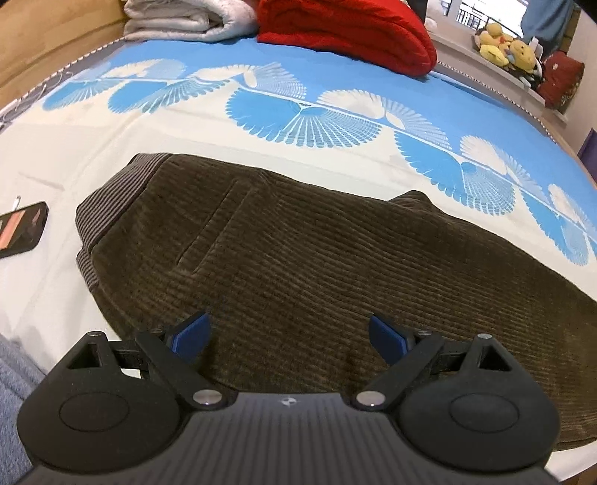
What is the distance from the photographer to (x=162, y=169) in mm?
232

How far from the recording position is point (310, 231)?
26.0 cm

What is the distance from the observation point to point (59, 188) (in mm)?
276

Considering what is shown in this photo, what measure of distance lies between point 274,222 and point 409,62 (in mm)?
774

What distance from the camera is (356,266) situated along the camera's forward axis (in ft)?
0.816

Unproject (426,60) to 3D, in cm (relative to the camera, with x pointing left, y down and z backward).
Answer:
(-41.2, -57.3, -61.8)

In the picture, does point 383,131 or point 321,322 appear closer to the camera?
point 321,322

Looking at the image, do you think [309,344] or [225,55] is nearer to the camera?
[309,344]

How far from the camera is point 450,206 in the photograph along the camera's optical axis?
0.338 metres

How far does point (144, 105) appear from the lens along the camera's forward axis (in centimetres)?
40.3

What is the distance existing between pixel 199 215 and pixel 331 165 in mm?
196

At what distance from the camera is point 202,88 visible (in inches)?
17.74

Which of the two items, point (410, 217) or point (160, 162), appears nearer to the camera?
point (160, 162)

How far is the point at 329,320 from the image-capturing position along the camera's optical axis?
0.714ft

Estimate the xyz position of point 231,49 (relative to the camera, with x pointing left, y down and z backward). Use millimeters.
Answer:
(172, -577, -633)

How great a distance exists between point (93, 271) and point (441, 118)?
27.60 inches

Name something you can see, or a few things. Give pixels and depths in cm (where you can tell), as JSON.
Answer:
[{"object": "red knit blanket", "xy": [346, 33], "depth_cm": 62.7}, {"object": "phone", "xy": [22, 230]}, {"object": "folded brown corduroy pants", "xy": [283, 246], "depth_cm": 24.4}]

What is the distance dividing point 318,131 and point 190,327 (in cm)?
37.3
